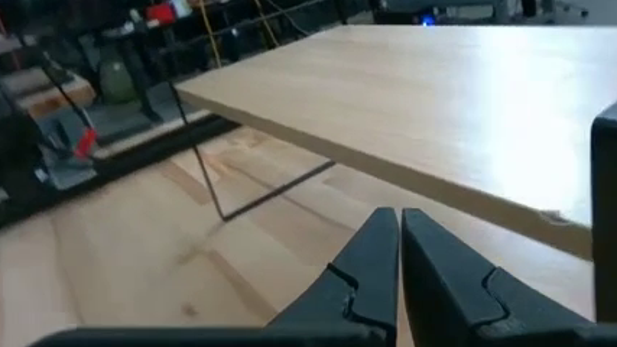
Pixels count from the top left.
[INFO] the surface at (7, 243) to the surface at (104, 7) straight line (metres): 3.842
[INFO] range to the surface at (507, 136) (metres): 0.184
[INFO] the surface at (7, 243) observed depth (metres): 0.591
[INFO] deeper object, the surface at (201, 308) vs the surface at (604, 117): surface at (201, 308)
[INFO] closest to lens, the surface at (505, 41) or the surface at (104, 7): surface at (505, 41)
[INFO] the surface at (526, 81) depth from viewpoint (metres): 0.230
